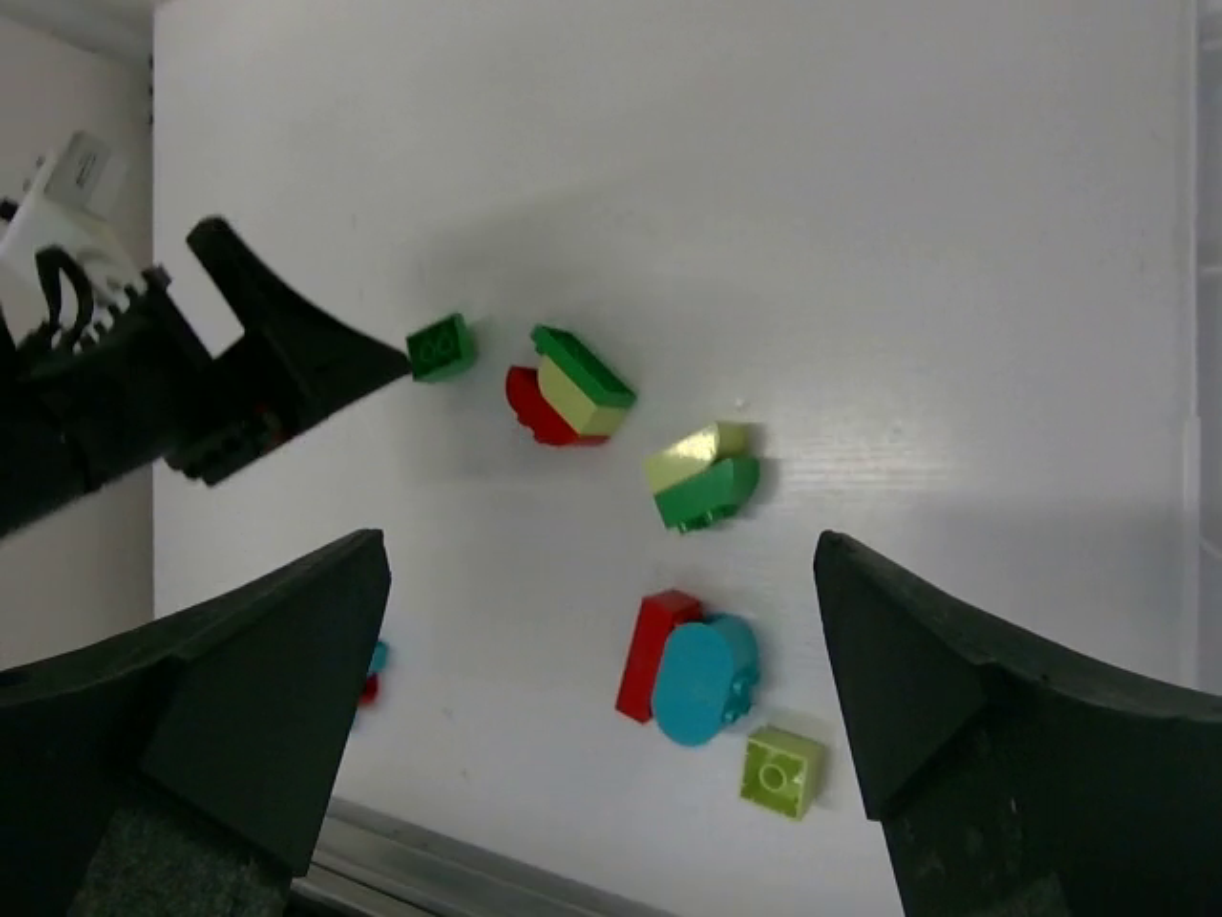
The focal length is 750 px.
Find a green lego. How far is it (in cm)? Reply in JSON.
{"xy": [440, 348], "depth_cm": 47.6}
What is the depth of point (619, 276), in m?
0.428
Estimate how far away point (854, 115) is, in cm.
35.8
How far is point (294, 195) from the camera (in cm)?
59.5
